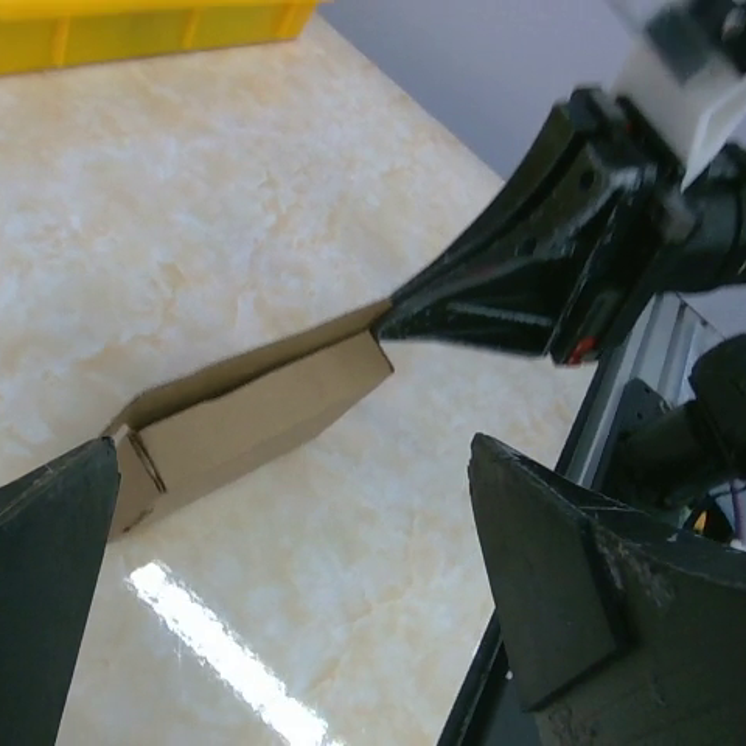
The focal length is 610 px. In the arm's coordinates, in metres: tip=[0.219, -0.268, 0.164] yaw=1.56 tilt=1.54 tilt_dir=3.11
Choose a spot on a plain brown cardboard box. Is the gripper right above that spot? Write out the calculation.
Plain brown cardboard box: pixel (201, 431)
Spot straight below the gripper: (141, 621)
Gap right in the image: about -0.005 m (as if seen from straight overhead; perspective puts the point's pixel right of the landing spot)
Gap up in the image: about 0.043 m
Image right, in the arm's axes = (cos(yaw), sin(yaw)) = (cos(1.56), sin(1.56)) = (0.011, 1.000)
Image up, in the arm's axes = (-sin(yaw), cos(yaw)) = (-1.000, 0.011)
Move = gap right * image right + gap up * image up = -0.005 * (0.011, 1.000) + 0.043 * (-1.000, 0.011) = (-0.043, -0.005) m
New position = tip + move = (0.219, -0.268) + (-0.043, -0.005) = (0.176, -0.273) m
Length of the move = sqrt((-0.043)^2 + (-0.005)^2) = 0.043 m
Lined up (within 0.02 m)? 0.043 >= 0.02, so no
